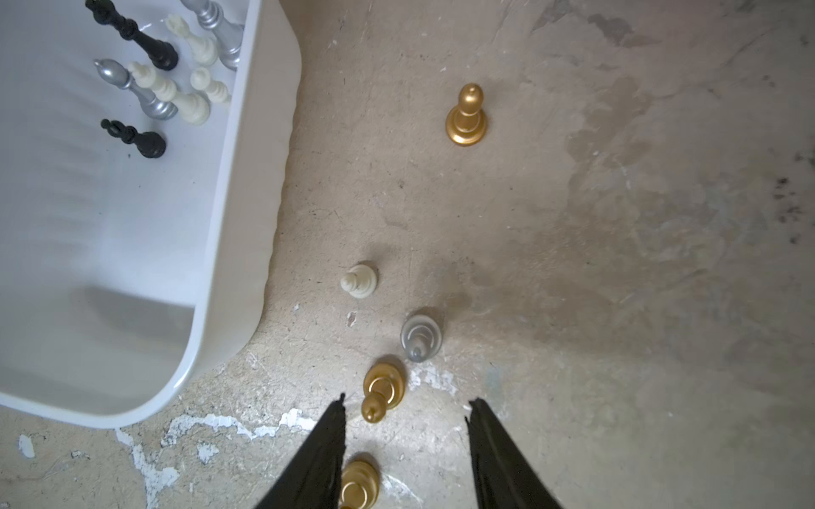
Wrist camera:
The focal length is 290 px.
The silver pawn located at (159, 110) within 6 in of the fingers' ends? no
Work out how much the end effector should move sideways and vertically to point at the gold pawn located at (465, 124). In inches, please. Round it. right by 1 in, then up by 3 in
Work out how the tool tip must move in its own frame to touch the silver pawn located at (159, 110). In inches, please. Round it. left by 7 in, then up by 3 in, then forward by 6 in
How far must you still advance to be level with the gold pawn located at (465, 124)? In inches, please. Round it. 5 in
